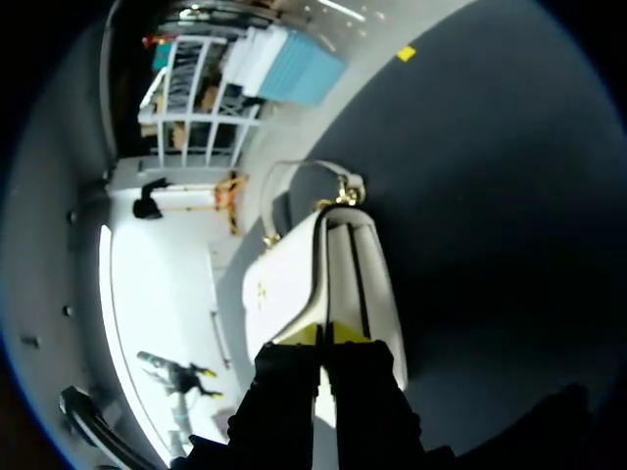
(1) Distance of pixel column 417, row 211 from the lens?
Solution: Estimated at 12.2 centimetres.
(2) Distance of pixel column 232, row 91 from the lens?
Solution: Estimated at 203.1 centimetres.
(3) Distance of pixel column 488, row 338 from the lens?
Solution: Estimated at 8.2 centimetres.
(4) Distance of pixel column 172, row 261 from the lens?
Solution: Estimated at 250.6 centimetres.
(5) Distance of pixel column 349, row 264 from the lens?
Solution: Estimated at 13.4 centimetres.
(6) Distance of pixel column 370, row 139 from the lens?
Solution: Estimated at 14.6 centimetres.
